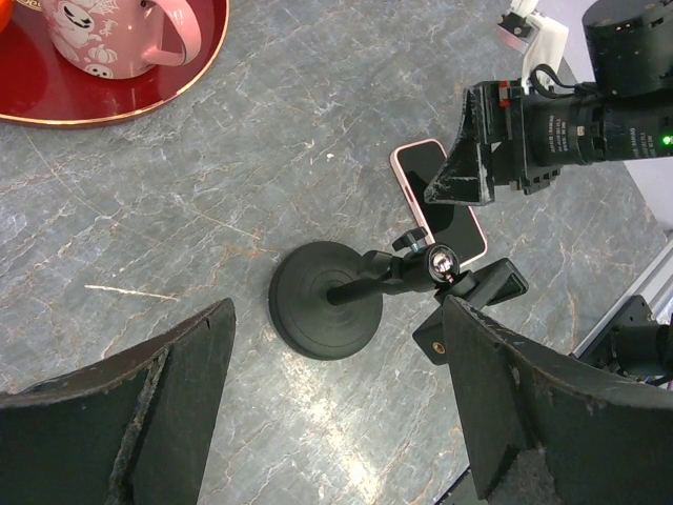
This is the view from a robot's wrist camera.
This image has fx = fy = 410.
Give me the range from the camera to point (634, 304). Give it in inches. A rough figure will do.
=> About 23 inches.
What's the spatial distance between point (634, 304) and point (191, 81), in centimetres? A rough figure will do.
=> About 64 centimetres.
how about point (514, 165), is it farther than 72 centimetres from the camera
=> No.
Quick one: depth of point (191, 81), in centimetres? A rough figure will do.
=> About 36 centimetres.
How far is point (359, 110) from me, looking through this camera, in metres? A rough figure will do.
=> About 0.47 metres.
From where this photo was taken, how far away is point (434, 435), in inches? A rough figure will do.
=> About 16 inches.
